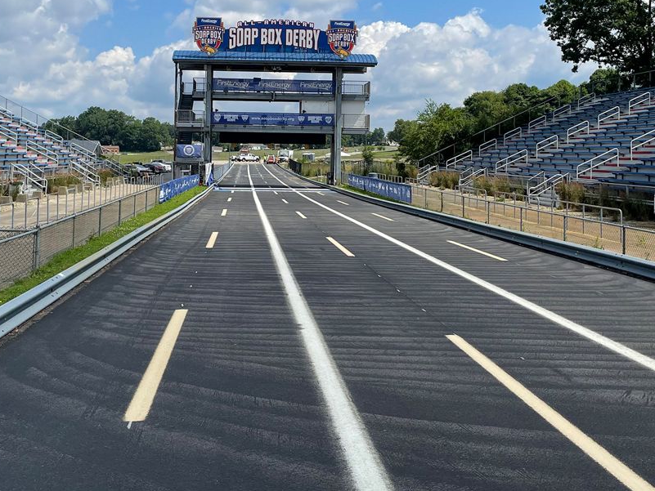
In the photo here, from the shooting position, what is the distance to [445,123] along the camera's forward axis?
64.2 m

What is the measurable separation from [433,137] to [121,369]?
60644 millimetres

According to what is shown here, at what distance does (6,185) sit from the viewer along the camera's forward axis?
94.9 feet

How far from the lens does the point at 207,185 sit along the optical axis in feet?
184

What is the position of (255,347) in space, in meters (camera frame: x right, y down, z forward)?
(-0.85, 1.19, 7.44)

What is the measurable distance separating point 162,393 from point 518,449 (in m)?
3.05

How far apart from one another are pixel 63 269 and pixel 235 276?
10.6 ft

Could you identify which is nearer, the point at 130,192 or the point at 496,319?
the point at 496,319

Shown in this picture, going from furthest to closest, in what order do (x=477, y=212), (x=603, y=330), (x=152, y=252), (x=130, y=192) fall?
(x=130, y=192), (x=477, y=212), (x=152, y=252), (x=603, y=330)

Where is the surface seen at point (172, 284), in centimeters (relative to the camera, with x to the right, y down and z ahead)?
(-280, 71, 1134)

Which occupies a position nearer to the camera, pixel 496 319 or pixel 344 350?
pixel 344 350

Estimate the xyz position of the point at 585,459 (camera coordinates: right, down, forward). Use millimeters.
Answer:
(1810, 1517, 4761)

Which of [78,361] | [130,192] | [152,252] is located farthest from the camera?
[130,192]

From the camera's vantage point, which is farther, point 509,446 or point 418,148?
point 418,148

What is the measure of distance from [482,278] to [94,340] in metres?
7.91

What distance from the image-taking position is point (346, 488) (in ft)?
13.6

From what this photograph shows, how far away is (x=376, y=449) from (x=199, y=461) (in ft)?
4.26

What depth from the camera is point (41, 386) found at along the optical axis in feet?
19.2

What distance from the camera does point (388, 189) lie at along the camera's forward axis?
39604mm

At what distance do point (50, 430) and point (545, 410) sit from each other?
13.5ft

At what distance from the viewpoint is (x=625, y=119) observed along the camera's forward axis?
43.5 m

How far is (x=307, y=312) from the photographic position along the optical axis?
31.0ft

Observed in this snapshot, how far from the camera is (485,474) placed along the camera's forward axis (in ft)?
14.6
